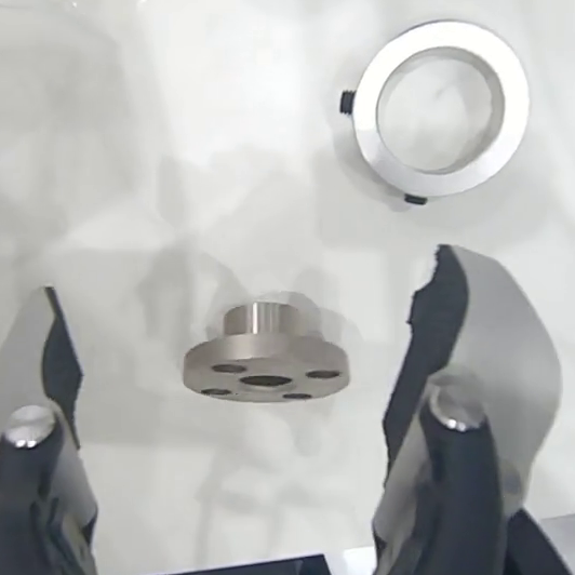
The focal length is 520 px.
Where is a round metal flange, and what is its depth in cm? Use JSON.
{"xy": [469, 43], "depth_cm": 13.9}
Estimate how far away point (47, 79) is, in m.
0.189
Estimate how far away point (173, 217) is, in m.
0.191
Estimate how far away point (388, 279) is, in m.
0.177
